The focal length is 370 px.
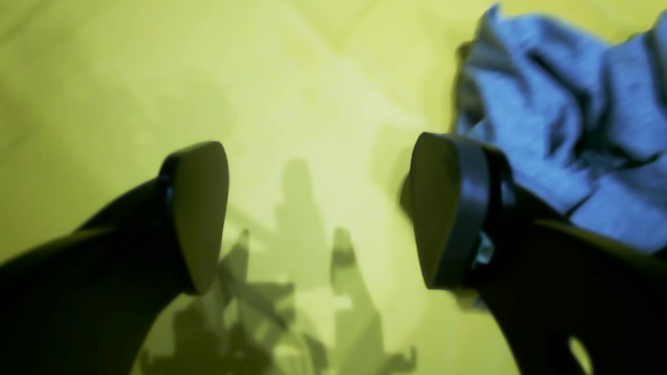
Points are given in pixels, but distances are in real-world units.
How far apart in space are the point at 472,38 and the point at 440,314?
231 millimetres

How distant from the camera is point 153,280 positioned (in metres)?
0.080

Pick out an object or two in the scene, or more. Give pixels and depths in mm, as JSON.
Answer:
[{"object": "wrinkled shirt", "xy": [617, 139], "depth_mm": 242}]

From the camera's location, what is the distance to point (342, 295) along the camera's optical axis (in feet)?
0.905

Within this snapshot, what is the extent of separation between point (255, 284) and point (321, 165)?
0.337 feet

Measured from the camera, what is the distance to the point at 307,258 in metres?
0.277

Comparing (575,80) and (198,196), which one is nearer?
(198,196)

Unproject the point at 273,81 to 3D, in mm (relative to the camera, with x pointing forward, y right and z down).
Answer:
(298, -49, -87)

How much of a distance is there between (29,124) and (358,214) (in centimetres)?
27.2

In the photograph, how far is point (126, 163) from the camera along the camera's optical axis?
28.2 cm

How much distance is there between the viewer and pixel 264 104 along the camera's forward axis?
0.966ft

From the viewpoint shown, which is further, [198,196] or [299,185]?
[299,185]

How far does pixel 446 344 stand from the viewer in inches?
10.79

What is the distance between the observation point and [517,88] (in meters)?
0.256

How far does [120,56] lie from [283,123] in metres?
0.149

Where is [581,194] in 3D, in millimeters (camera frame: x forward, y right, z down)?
(230, 155, 5)

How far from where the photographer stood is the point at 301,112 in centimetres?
29.4
